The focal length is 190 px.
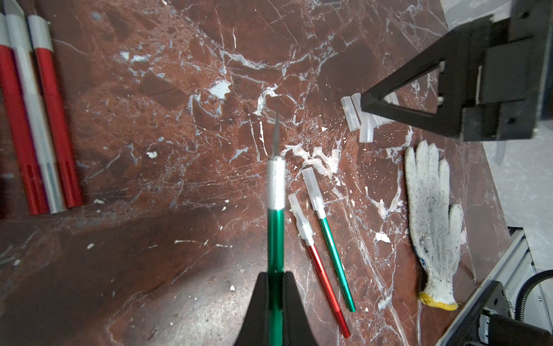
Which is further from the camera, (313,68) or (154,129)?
(313,68)

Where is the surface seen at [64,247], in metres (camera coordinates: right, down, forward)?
(-0.126, 0.042, 0.116)

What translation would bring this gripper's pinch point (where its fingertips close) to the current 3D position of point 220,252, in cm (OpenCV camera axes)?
(-4.3, 1.0, 5.9)

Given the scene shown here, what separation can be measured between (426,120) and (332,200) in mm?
107

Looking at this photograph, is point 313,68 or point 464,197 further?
point 464,197

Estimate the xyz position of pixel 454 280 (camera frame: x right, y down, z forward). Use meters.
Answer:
(0.277, 0.155, 0.296)

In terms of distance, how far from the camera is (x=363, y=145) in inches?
9.87

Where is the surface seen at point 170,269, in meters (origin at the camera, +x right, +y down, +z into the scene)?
(-0.074, 0.065, 0.138)

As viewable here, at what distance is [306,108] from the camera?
0.22m

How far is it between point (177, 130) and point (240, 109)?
58 mm

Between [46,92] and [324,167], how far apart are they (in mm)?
221

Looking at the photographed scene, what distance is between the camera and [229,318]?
0.15 metres

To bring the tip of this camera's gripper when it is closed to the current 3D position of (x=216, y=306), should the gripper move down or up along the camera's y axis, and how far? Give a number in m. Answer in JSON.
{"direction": "down", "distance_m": 0.045}

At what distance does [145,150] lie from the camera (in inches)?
5.58

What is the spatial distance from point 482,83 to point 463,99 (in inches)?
0.66

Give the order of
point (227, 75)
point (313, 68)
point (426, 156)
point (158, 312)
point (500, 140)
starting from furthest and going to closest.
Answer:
point (426, 156)
point (313, 68)
point (227, 75)
point (158, 312)
point (500, 140)

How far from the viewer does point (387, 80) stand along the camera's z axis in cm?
16.5

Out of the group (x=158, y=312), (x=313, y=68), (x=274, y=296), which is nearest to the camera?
(x=274, y=296)

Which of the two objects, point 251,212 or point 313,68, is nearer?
point 251,212

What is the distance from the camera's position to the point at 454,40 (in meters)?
0.12

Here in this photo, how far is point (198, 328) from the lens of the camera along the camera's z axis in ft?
0.46

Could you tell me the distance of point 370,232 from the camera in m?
0.23

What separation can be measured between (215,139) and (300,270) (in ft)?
0.45

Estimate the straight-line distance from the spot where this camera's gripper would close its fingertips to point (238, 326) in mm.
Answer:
89

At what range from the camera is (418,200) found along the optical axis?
27.5cm

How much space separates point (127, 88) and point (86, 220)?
8.9 cm

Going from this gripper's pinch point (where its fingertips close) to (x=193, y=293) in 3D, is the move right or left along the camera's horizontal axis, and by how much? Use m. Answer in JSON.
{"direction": "left", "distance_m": 0.059}
